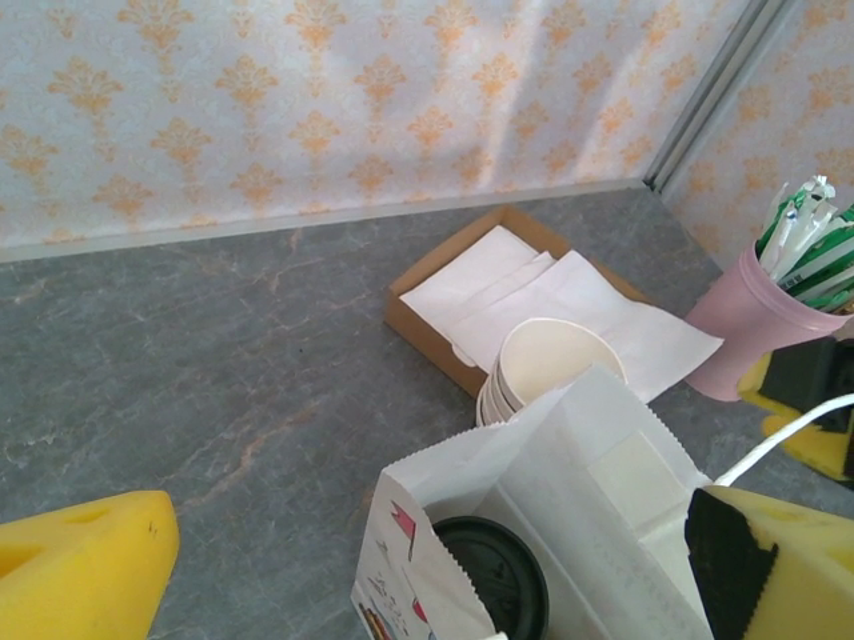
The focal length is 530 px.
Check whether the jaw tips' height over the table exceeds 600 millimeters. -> No.
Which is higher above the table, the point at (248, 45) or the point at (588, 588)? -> point at (248, 45)
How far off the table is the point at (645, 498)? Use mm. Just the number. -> 236
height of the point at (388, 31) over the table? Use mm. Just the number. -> 211
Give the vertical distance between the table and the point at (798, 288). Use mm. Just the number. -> 141
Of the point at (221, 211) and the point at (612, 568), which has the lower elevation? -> point at (221, 211)
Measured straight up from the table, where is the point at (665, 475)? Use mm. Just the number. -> 254
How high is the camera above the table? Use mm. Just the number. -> 453
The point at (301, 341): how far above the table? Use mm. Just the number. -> 0
